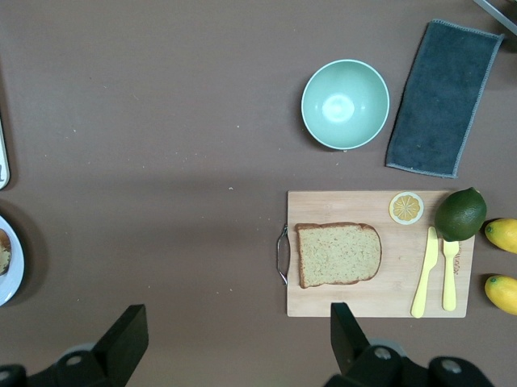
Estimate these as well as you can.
Splitting the image down the middle and listing items per half, on which half's list, left or right, does the mint-green bowl at [345, 100] not appear?
Left
If I nudge the slice at [340, 253] horizontally to increase its separation from the gripper, does it move right or left?
Right
